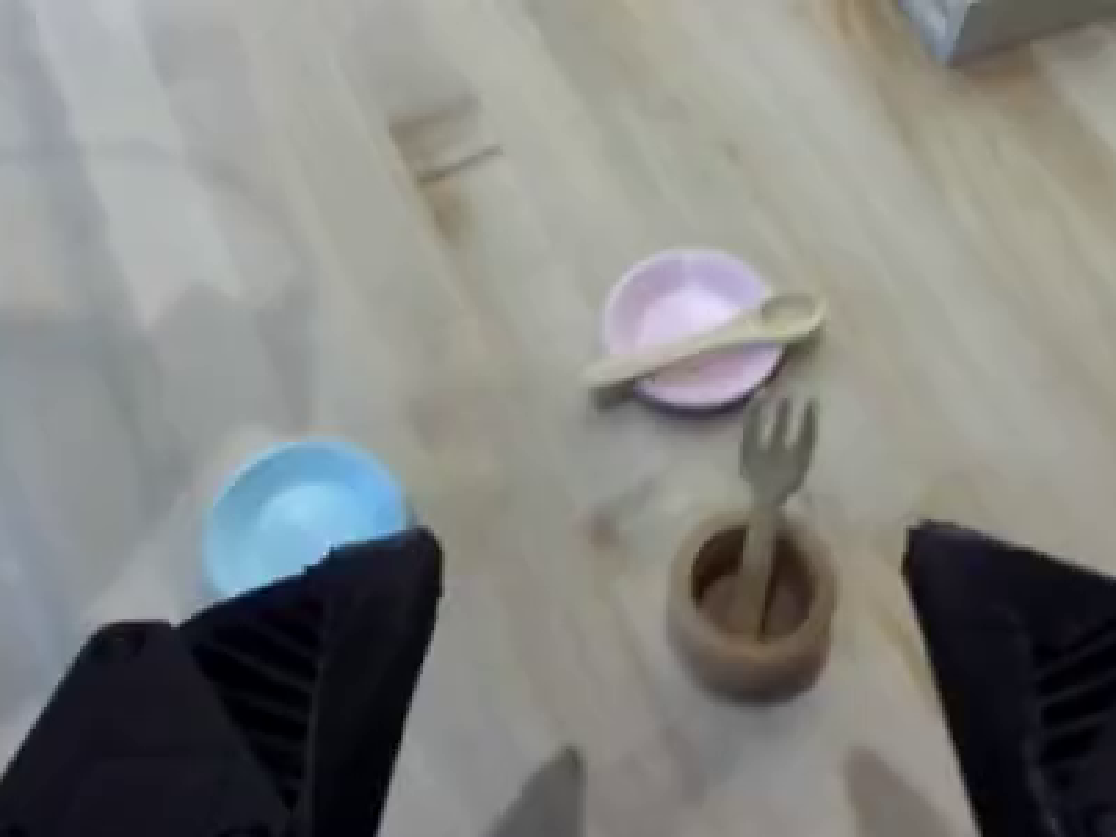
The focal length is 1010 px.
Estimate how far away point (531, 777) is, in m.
0.378
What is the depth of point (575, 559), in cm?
41.0
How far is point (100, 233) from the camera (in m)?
0.461
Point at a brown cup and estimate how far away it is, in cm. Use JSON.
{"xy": [755, 667], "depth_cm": 34.1}
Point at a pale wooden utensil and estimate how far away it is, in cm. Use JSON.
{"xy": [785, 319], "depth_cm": 43.7}
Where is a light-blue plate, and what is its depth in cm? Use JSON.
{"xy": [308, 501], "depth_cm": 41.1}
